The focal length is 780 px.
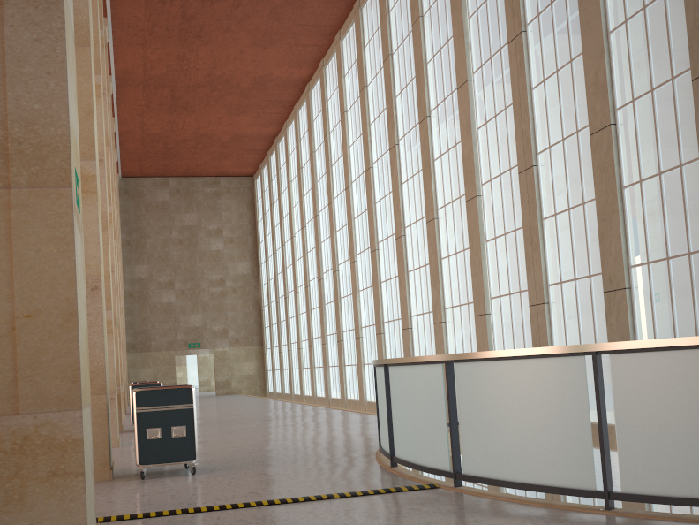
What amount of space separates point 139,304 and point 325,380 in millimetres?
23036

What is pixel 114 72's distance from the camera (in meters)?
39.8

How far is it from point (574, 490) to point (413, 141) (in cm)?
2145

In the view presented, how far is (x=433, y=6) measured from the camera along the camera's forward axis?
26.7m

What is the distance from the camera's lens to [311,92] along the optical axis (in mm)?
43686

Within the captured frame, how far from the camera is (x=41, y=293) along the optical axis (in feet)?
23.0

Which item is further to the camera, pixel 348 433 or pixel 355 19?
pixel 355 19

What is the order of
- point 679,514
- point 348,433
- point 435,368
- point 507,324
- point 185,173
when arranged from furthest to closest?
1. point 185,173
2. point 507,324
3. point 348,433
4. point 435,368
5. point 679,514

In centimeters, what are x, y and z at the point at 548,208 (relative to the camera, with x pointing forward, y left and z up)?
(1988, -495, 133)

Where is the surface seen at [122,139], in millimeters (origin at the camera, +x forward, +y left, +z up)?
(51028, 14856, 8030)

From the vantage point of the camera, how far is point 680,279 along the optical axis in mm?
15292

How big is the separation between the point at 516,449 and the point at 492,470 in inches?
20.7

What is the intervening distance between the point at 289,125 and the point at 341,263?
560 inches

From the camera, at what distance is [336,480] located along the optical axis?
37.8 ft

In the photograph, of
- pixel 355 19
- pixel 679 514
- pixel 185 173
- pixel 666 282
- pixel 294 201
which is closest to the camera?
pixel 679 514

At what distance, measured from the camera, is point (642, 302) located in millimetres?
16359

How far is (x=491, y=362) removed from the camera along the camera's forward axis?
377 inches

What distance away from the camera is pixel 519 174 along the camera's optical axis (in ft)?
68.8

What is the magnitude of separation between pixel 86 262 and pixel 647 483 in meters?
9.69

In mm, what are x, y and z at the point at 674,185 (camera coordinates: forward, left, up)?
(15420, -6211, 1458)

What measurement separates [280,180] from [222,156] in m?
6.61

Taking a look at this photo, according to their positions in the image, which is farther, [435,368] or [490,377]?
[435,368]

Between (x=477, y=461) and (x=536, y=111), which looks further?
(x=536, y=111)
